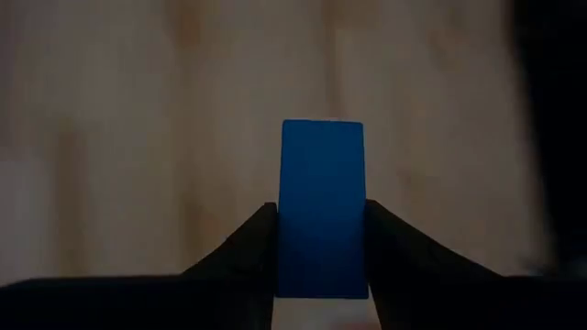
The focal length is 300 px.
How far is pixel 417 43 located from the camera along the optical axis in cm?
28.9

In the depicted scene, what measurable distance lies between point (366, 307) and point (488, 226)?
145mm

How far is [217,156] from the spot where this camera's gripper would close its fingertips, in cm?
15.4

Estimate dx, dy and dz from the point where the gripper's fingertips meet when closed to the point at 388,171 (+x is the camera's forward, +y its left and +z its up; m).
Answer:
(0.161, -0.074, 0.015)

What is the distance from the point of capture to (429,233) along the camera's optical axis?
27.3 cm

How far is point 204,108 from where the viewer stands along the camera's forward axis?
243 millimetres

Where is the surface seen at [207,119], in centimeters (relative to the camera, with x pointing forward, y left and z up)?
(24.3, 7.2, 3.9)

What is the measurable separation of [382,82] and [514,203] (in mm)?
181

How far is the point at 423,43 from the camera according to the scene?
0.952 feet

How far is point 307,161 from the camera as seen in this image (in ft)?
0.340

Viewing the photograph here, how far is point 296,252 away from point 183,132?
0.179 meters

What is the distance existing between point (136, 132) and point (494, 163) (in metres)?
0.330

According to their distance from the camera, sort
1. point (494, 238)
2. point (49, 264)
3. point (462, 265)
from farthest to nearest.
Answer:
point (494, 238) > point (49, 264) > point (462, 265)

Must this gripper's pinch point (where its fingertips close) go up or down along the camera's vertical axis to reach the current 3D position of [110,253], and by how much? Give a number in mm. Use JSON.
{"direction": "down", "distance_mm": 45}

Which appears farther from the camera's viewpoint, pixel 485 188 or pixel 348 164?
pixel 485 188

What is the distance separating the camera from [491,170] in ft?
0.959

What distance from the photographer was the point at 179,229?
0.231m

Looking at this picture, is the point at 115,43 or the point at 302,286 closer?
the point at 302,286

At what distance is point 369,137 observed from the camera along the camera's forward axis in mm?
269

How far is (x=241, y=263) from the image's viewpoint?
6.3 centimetres

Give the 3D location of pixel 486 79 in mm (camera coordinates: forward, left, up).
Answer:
(301, -196, 91)

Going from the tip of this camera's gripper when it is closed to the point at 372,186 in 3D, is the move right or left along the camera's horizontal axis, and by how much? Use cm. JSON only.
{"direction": "right", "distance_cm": 5.9}

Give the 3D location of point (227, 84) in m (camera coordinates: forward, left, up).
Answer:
(0.248, 0.057, 0.069)

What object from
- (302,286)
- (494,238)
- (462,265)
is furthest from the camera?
(494,238)

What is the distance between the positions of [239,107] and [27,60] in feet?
0.524

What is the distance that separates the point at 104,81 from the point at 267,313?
0.232 meters

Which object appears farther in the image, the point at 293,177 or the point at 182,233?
the point at 182,233
